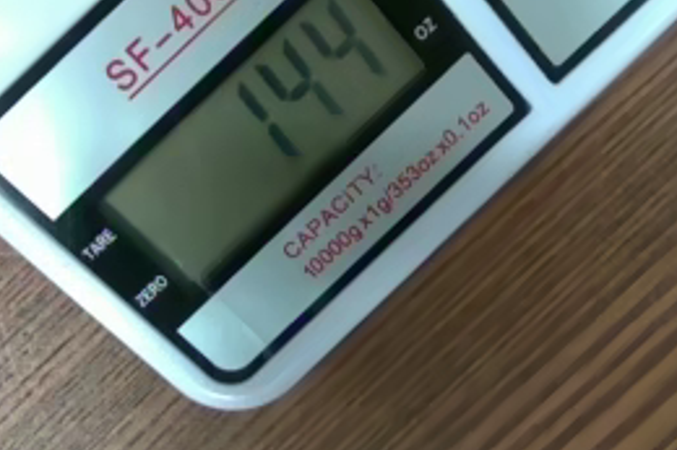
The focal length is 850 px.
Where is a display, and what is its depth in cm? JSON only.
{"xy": [277, 123], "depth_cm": 13.0}
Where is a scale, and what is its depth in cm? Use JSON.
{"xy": [225, 40], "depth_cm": 12.5}
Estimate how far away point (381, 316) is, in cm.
15.8
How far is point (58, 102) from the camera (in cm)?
12.2
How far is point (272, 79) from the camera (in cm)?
12.8
